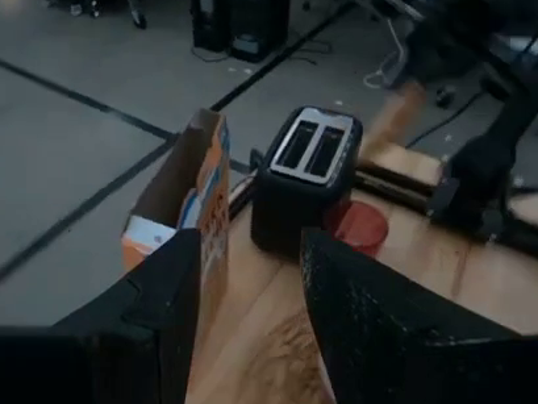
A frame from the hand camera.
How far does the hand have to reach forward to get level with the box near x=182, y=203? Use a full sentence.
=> For the fingertips to be even with the box near x=182, y=203, the arm must advance 25.7 centimeters.
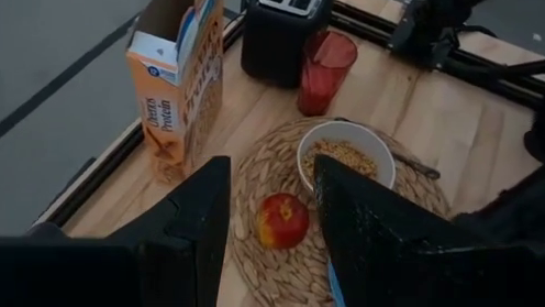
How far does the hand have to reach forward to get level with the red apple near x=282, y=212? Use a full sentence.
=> For the fingertips to be even with the red apple near x=282, y=212, the arm must advance 31.8 centimeters.
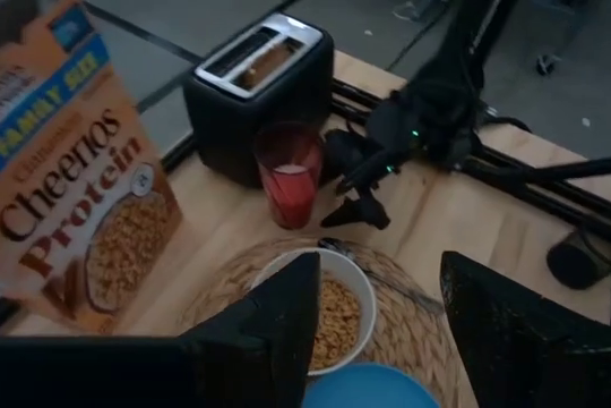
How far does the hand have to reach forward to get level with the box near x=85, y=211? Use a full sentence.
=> For the fingertips to be even with the box near x=85, y=211, the arm must advance 23.4 centimeters.
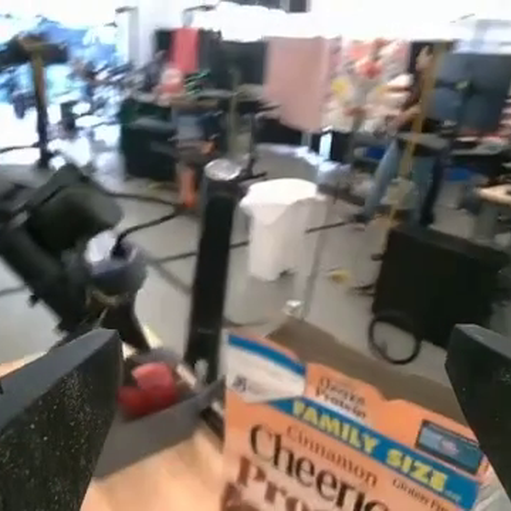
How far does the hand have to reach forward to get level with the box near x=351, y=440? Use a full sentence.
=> For the fingertips to be even with the box near x=351, y=440, the arm must advance 17.6 centimeters.
